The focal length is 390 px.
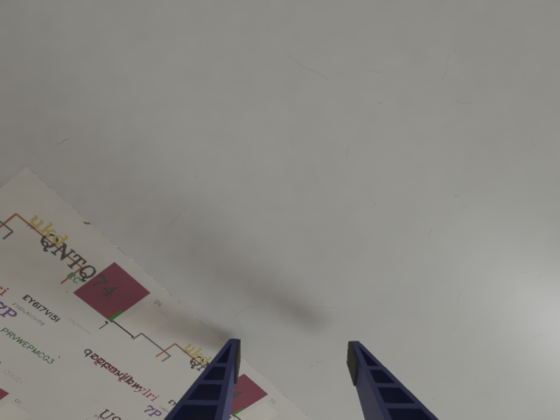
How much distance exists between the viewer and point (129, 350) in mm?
170

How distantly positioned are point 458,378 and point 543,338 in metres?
0.049

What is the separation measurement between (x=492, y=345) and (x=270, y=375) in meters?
0.115

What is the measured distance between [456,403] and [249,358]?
0.409 ft

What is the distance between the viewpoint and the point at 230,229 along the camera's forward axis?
15.2cm

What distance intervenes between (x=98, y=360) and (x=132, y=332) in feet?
0.070

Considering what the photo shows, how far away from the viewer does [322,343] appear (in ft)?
0.604

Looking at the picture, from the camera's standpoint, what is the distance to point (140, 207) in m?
0.143

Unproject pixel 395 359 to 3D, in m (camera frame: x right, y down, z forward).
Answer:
(0.058, 0.075, 0.195)

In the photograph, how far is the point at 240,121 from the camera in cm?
13.5

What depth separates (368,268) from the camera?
0.555 feet

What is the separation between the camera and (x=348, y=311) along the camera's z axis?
0.178 m

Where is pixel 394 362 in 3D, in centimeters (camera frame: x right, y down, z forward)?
(5.8, 7.7, 19.6)

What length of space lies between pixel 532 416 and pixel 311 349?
0.510ft

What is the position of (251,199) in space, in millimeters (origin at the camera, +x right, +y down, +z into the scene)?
(-11, -4, 148)

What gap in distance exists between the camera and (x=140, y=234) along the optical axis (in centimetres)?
14.8

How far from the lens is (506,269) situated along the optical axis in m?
0.180
